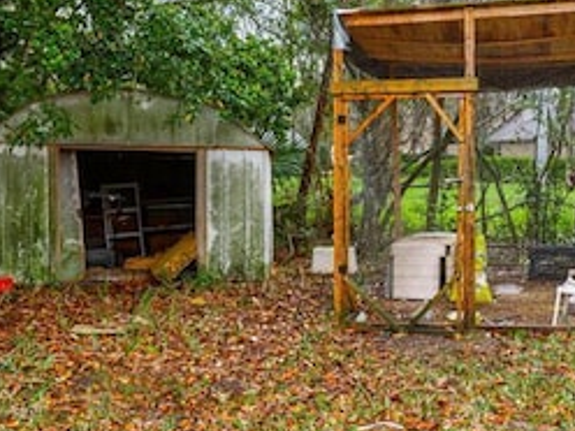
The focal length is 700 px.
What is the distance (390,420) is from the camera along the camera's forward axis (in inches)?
169

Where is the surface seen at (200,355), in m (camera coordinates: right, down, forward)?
(-0.67, 1.11, 5.77)

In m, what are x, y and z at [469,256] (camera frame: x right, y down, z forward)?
(1.54, 0.33, 5.75)

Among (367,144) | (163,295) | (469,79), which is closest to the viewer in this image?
(469,79)

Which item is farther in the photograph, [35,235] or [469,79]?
[35,235]

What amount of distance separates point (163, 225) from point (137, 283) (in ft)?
8.89

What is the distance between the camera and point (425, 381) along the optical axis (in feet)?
16.2

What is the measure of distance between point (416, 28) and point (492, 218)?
16.3ft

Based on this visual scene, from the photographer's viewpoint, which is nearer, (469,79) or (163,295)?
(469,79)

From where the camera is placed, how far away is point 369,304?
252 inches

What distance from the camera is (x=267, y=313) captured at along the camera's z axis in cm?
711

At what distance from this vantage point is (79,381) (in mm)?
5184

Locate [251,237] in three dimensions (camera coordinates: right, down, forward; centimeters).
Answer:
(-41, 25, 865)

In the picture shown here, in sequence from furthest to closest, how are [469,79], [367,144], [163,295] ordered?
[367,144], [163,295], [469,79]

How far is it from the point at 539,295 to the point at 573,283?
1468mm

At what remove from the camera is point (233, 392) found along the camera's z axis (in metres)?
4.92

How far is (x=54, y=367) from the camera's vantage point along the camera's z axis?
17.8 ft

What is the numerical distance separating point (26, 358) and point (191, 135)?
3.55 meters

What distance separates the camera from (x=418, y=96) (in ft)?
19.2

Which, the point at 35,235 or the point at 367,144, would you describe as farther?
the point at 367,144

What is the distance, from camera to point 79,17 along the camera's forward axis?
23.0 ft

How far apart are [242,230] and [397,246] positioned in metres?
2.09

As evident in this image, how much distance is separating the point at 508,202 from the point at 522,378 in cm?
593
